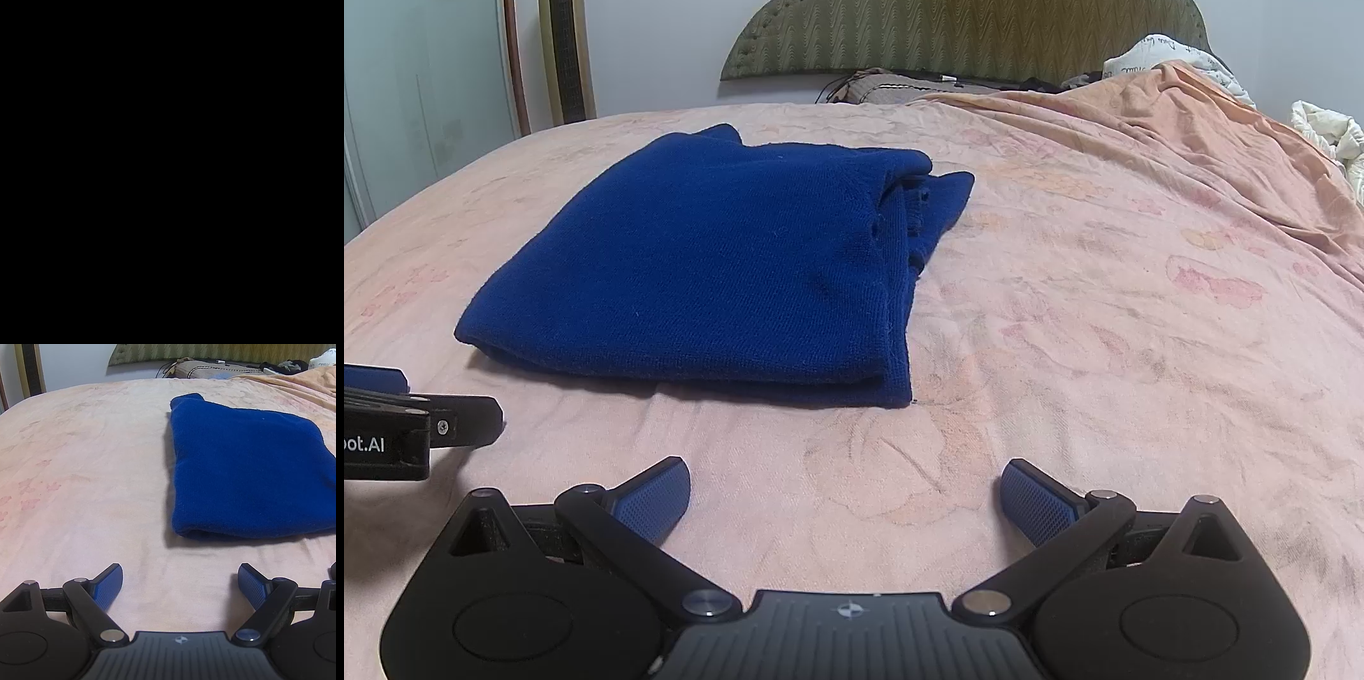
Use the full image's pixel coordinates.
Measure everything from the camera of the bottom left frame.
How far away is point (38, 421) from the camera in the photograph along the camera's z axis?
1.333 ft

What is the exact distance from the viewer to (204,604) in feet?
0.47

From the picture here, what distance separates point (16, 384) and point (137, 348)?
2.633 ft

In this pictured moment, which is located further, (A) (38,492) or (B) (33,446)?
(B) (33,446)

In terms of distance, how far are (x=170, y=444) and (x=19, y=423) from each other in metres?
0.38

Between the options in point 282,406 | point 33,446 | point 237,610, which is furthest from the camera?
point 282,406

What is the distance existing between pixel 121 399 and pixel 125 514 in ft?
1.20

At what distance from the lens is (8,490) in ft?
0.78

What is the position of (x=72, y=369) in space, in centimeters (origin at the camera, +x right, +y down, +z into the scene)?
(-58.9, -85.7, 112.8)

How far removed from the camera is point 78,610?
0.07 metres

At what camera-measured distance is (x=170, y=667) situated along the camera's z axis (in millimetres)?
49

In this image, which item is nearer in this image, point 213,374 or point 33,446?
point 33,446

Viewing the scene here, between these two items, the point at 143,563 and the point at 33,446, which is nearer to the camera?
the point at 143,563

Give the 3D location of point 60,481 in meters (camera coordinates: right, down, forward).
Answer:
(-0.125, -0.035, 0.245)

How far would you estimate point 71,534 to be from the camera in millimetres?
187

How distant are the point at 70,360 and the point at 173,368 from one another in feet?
2.07

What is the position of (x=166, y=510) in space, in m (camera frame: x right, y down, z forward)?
(-0.002, -0.001, 0.207)

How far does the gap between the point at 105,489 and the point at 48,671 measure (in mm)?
201

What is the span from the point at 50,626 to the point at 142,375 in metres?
1.50

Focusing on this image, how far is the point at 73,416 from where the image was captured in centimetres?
40.1

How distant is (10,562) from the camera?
0.534 ft

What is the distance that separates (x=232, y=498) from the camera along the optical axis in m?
0.18

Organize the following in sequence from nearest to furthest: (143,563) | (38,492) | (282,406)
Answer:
(143,563)
(38,492)
(282,406)
